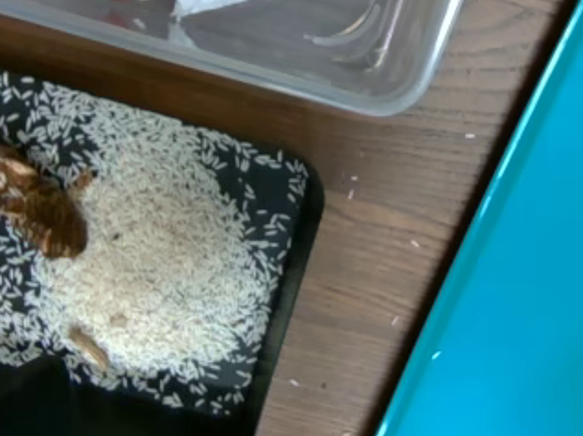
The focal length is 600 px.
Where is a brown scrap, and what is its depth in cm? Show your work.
Pixel: (35, 205)
Edge pixels: (10, 223), (49, 180)
Span in pixels = √((49 - 10)² + (223 - 180)²) = 58 px
Actual span ≈ 2.9 cm
Distance from the camera = focal length × actual span / span in pixels = 600 × 2.9 / 58 = 30.0 cm
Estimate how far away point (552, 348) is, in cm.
35.4
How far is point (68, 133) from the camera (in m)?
0.32
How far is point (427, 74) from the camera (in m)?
0.22
